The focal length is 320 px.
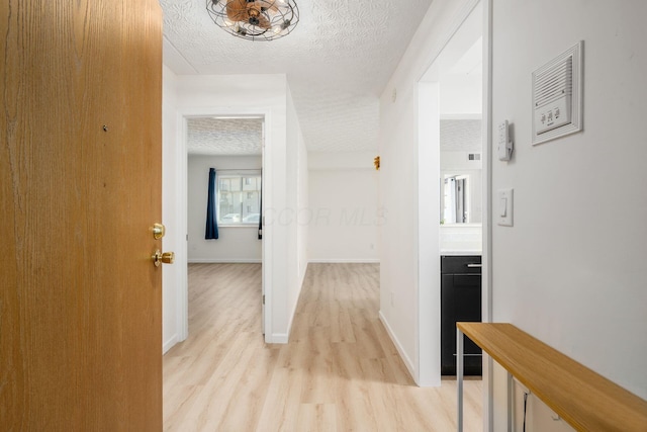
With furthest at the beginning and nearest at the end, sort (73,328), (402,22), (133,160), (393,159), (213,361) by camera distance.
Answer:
(393,159) > (213,361) > (402,22) > (133,160) > (73,328)

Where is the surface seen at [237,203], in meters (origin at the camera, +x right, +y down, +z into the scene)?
(-1.98, -0.28, 7.44)

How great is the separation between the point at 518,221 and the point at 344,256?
617 cm

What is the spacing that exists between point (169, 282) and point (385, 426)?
202cm

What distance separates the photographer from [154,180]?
1116 millimetres

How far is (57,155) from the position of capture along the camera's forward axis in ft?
2.16

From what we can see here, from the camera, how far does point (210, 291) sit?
4.70 m

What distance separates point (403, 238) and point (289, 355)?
1.29 metres

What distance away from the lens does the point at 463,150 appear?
3449 mm

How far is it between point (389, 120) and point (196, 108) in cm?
175

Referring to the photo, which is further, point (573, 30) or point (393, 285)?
point (393, 285)

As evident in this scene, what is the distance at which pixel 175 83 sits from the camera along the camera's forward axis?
2855 millimetres

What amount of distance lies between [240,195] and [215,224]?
0.83 m

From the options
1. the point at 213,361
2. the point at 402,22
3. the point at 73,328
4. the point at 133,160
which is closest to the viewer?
the point at 73,328

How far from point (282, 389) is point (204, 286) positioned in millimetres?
3328

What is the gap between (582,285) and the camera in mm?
797

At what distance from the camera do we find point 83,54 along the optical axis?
74 cm

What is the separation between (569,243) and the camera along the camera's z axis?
0.83m

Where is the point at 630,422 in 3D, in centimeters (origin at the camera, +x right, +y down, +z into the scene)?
(54, 37, 58)

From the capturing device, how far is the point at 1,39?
0.54 metres

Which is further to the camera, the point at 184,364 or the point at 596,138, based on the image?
the point at 184,364

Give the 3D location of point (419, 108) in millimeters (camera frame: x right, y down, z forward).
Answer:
(627, -703, 2129)

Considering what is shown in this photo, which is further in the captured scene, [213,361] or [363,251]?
[363,251]
